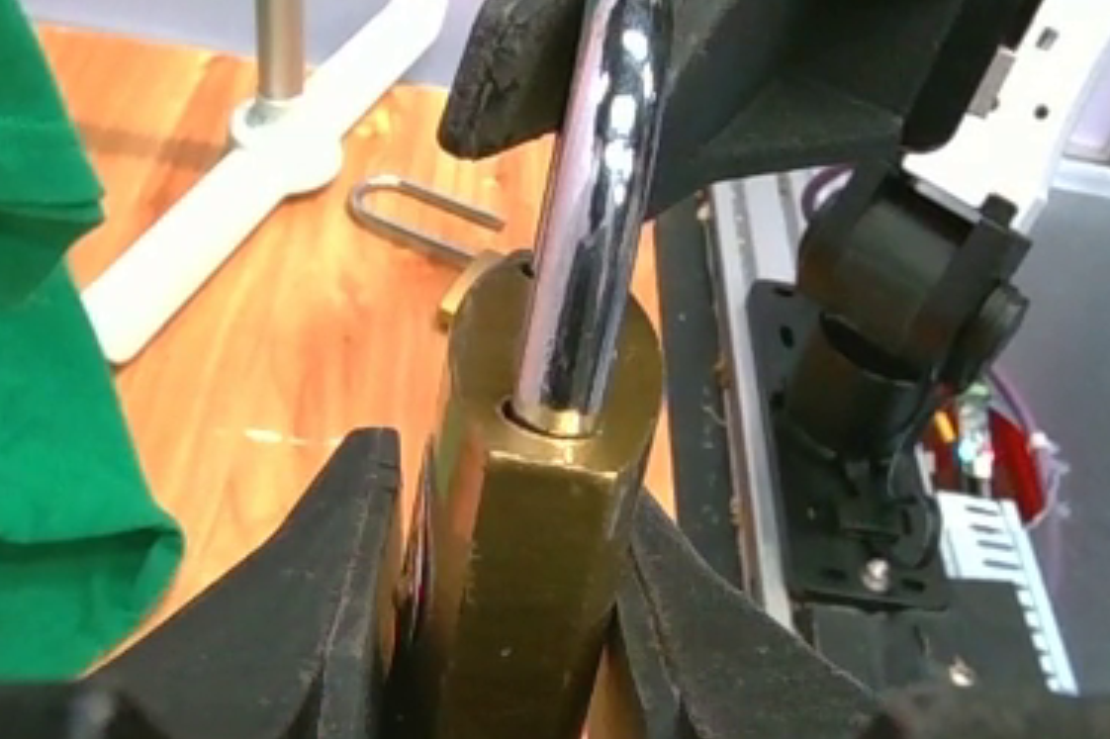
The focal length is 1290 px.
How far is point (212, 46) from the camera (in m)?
0.830
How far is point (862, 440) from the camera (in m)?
0.558
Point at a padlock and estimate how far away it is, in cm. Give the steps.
Location: (553, 357)
Edge pixels: (441, 420), (645, 461)
Apparent span = √((645 − 441)² + (461 − 420)²) = 208 px
True span ≈ 1.5 cm
Distance = focal length × true span / apparent span = 1290 × 1.5 / 208 = 9.3 cm
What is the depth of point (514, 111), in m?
0.118
